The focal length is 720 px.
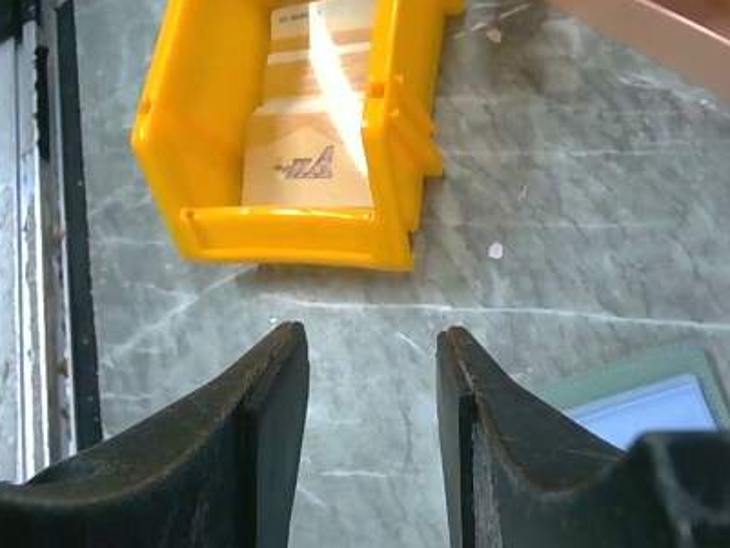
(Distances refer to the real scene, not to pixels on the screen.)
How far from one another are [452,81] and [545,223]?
90 mm

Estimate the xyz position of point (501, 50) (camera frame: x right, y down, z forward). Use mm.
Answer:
(67, -110, 346)

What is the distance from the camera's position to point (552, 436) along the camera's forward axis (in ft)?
0.278

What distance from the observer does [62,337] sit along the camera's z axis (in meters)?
0.410

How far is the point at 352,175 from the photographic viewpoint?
0.341 m

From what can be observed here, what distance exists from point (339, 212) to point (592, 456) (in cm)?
23.3

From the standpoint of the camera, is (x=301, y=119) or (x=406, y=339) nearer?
(x=406, y=339)

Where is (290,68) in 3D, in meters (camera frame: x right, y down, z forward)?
(-0.039, -0.108, 0.373)

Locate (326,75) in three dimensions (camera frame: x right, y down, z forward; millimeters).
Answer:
(-19, -101, 362)

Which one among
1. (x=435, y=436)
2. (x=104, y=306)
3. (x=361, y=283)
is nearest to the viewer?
(x=435, y=436)

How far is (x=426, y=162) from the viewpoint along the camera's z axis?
0.322 meters

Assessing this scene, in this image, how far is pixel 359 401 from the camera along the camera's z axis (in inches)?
12.86

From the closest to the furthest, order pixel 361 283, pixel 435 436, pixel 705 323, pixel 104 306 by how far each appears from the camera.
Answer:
pixel 705 323 → pixel 435 436 → pixel 361 283 → pixel 104 306

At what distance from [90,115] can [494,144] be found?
0.261m

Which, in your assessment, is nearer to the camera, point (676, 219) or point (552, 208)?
point (676, 219)

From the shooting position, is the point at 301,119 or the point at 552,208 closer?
the point at 552,208

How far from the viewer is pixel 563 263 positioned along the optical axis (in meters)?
0.306

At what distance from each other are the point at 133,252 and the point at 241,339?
9.1 centimetres

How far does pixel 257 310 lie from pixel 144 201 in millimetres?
105

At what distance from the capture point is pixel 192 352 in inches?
14.57

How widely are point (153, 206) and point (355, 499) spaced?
0.657 feet

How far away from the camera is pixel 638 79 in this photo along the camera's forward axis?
1.032 feet

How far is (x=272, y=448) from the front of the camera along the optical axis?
121 millimetres
